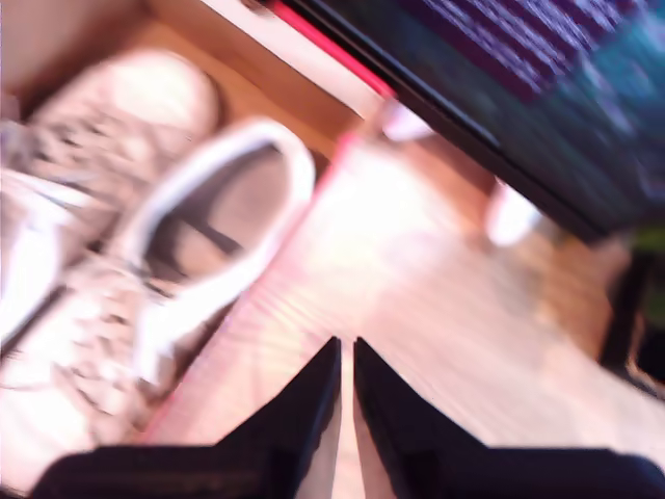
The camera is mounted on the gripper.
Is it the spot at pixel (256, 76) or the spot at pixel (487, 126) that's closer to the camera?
spot at pixel (487, 126)

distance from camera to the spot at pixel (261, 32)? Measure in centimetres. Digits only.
29.7

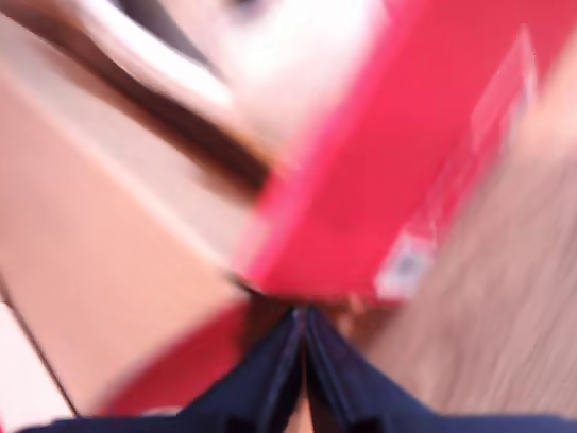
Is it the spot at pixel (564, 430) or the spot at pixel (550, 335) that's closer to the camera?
spot at pixel (564, 430)

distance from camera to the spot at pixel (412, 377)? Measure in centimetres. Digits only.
18.9

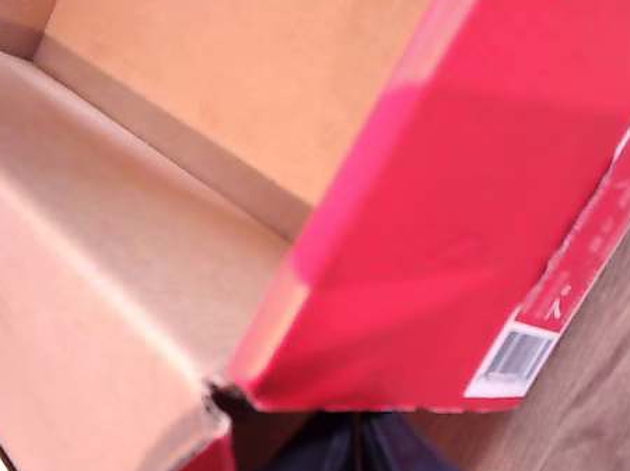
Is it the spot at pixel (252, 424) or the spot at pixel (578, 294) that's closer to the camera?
spot at pixel (252, 424)

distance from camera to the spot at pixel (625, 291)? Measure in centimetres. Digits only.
16.8

